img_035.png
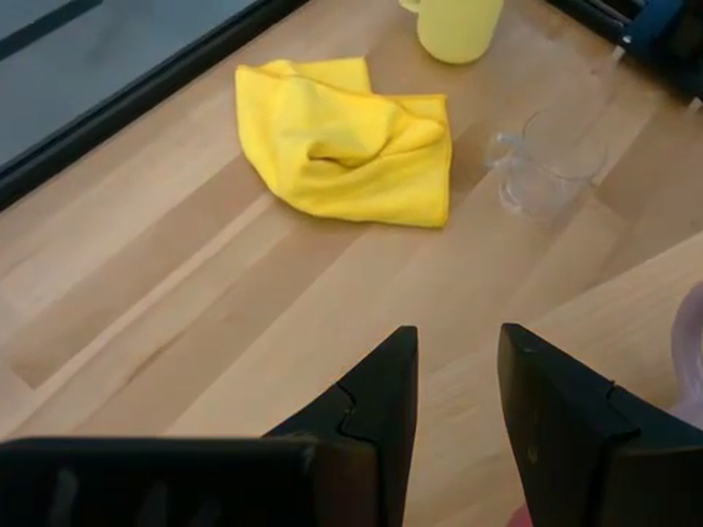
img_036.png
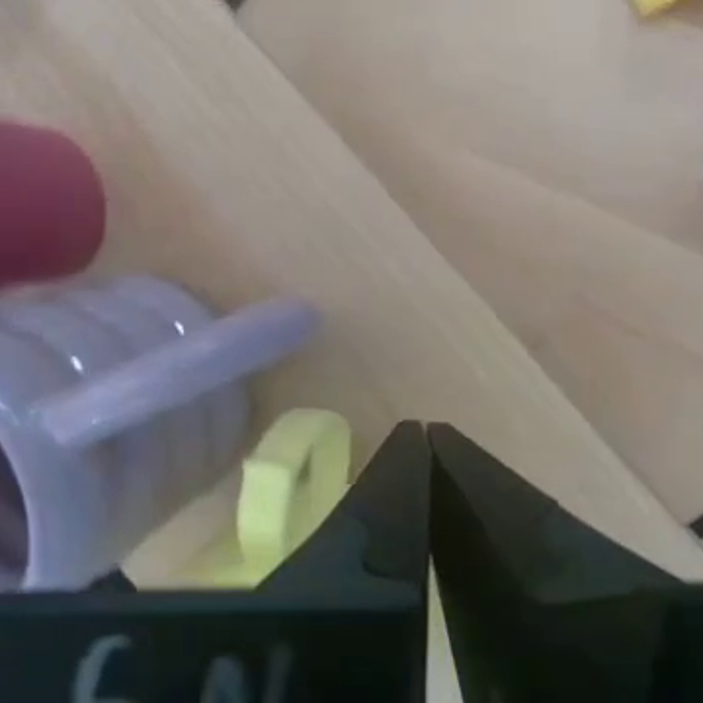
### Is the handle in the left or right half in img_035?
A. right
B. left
A. right

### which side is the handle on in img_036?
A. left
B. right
A. left

